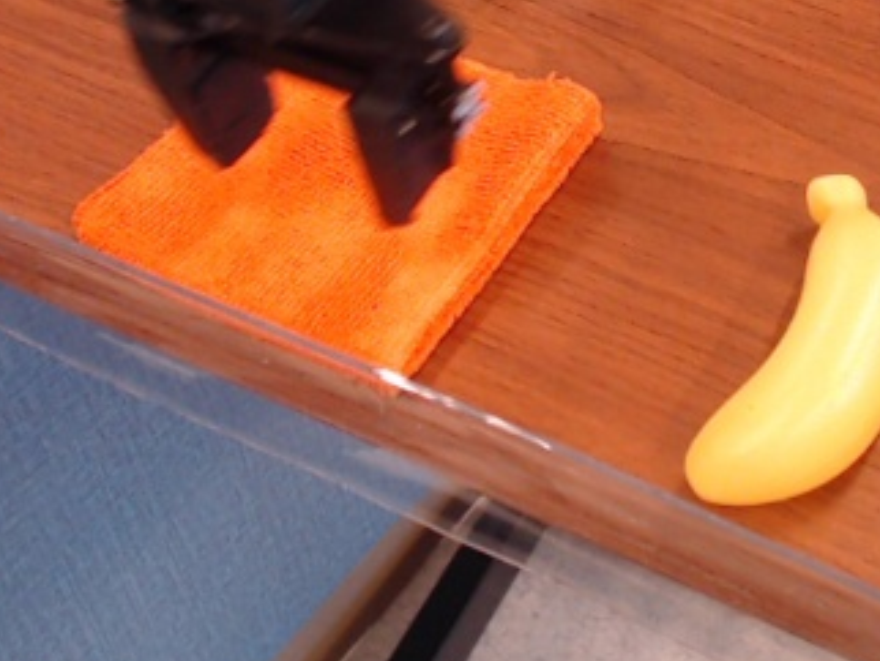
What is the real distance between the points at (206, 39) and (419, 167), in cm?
6.0
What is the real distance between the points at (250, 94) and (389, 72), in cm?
7.4
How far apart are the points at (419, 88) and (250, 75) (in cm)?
7.2
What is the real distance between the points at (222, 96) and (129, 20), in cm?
3.4
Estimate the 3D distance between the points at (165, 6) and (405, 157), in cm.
7.1
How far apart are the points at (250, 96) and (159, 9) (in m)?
0.04
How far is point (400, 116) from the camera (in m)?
0.38
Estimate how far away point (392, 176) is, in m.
0.39
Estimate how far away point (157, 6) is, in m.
0.40
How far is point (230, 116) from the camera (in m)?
0.43
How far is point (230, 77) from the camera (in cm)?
42.3
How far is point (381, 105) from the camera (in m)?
0.37
